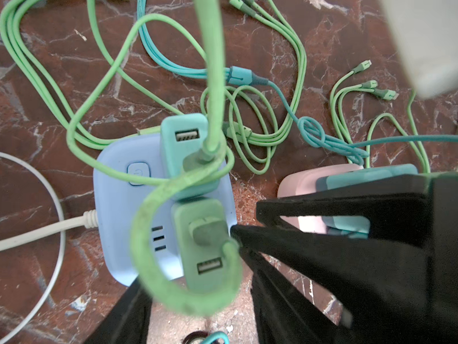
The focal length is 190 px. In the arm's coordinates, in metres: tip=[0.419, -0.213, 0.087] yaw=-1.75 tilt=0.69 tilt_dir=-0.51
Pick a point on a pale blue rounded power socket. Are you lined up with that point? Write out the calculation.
Pale blue rounded power socket: pixel (132, 155)
Where the gripper would land if it went straight down: (200, 283)
Gap right in the image ~ -0.039 m
Gap up in the image ~ 0.067 m
Image right, in the arm's axes = (cos(yaw), sin(yaw)) = (cos(-1.75), sin(-1.75)) = (-0.178, -0.984)
Image up, in the arm's axes = (-sin(yaw), cos(yaw)) = (0.984, -0.178)
Move = gap right * image right + gap up * image up = -0.039 * (-0.178, -0.984) + 0.067 * (0.984, -0.178) = (0.073, 0.026) m
New position = tip + move = (0.419, -0.213) + (0.073, 0.026) = (0.492, -0.187) m
Distance to move = sqrt(0.073**2 + 0.026**2) = 0.077 m
Lined up (within 0.02 m)? 0.077 >= 0.02, so no
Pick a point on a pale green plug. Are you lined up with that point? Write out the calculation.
Pale green plug: pixel (366, 63)
Where the gripper would land if it went straight down: (200, 283)
Gap right in the image ~ 0.240 m
Gap up in the image ~ 0.206 m
Image right, in the arm's axes = (cos(yaw), sin(yaw)) = (cos(-1.75), sin(-1.75)) = (-0.178, -0.984)
Image up, in the arm's axes = (-sin(yaw), cos(yaw)) = (0.984, -0.178)
Move = gap right * image right + gap up * image up = 0.240 * (-0.178, -0.984) + 0.206 * (0.984, -0.178) = (0.160, -0.273) m
New position = tip + move = (0.419, -0.213) + (0.160, -0.273) = (0.579, -0.486) m
Distance to move = sqrt(0.160**2 + (-0.273)**2) = 0.316 m
Lined up (within 0.02 m)? 0.316 >= 0.02, so no
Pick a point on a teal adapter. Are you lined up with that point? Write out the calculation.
Teal adapter: pixel (183, 132)
Where the gripper would land if it went straight down: (200, 283)
Gap right in the image ~ -0.011 m
Gap up in the image ~ 0.070 m
Image right, in the arm's axes = (cos(yaw), sin(yaw)) = (cos(-1.75), sin(-1.75)) = (-0.178, -0.984)
Image up, in the arm's axes = (-sin(yaw), cos(yaw)) = (0.984, -0.178)
Move = gap right * image right + gap up * image up = -0.011 * (-0.178, -0.984) + 0.070 * (0.984, -0.178) = (0.071, -0.002) m
New position = tip + move = (0.419, -0.213) + (0.071, -0.002) = (0.490, -0.215) m
Distance to move = sqrt(0.071**2 + (-0.002)**2) = 0.071 m
Lined up (within 0.02 m)? 0.071 >= 0.02, so no
